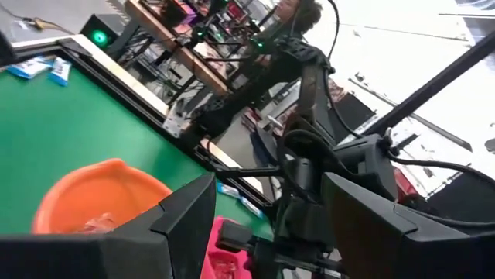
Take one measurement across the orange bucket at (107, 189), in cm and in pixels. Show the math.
Real size: about 13.5 cm
Edges: (35, 216), (156, 179)
Size in pixels = sqrt((156 - 35)^2 + (216 - 179)^2) = 127 px
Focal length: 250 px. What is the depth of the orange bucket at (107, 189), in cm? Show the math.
Distance = focal length * real size / size in pixels = 250 * 13.5 / 127 = 26.6 cm
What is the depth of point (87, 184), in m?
0.260
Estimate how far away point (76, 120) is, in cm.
47.5
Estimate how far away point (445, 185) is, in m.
2.168
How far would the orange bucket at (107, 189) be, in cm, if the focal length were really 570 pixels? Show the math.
Distance = focal length * real size / size in pixels = 570 * 13.5 / 127 = 60.6 cm
